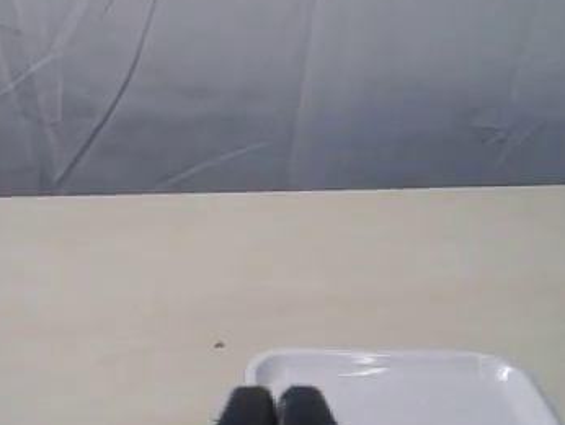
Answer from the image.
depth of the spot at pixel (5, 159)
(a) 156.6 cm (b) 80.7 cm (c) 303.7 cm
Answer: b
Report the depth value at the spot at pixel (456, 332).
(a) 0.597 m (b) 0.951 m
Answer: a
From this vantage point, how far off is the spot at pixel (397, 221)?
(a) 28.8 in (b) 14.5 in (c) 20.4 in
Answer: a
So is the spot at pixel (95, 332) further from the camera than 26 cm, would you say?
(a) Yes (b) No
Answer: a
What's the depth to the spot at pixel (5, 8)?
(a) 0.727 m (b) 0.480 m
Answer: a
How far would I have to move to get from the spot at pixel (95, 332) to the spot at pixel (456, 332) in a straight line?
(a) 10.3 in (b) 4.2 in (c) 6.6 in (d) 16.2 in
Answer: a
